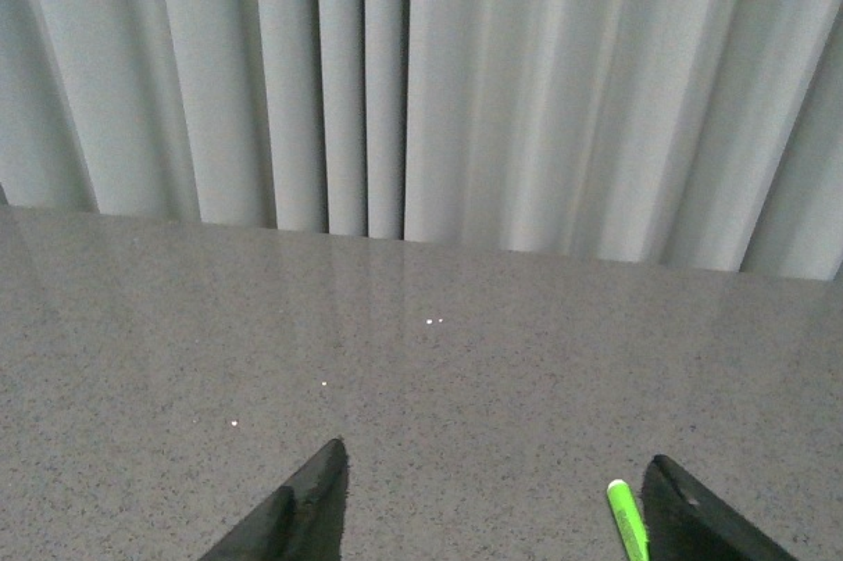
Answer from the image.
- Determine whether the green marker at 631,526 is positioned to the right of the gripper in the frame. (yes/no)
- Yes
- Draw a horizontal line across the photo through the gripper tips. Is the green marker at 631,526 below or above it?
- Below
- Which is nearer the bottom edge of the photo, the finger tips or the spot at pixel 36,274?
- The finger tips
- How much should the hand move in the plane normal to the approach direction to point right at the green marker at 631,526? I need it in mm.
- Right by 108 mm / down by 202 mm
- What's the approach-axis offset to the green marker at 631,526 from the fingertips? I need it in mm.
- Roughly 162 mm
